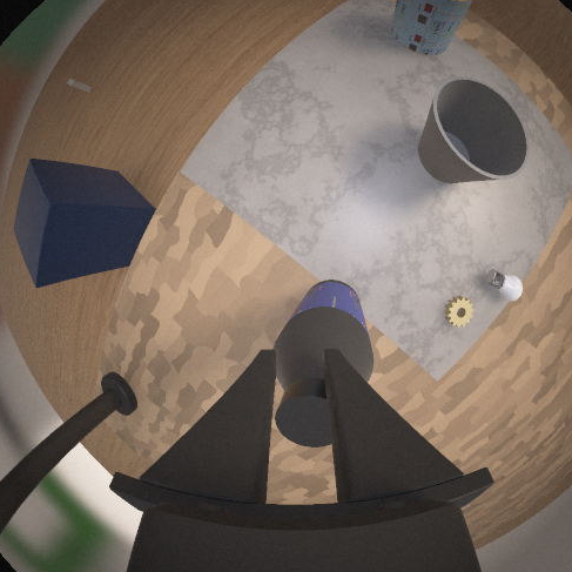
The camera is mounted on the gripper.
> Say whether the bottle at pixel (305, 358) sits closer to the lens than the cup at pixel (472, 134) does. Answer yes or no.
Yes.
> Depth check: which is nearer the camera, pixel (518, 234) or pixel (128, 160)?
Pixel (518, 234).
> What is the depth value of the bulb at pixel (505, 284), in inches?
7.2 inches.
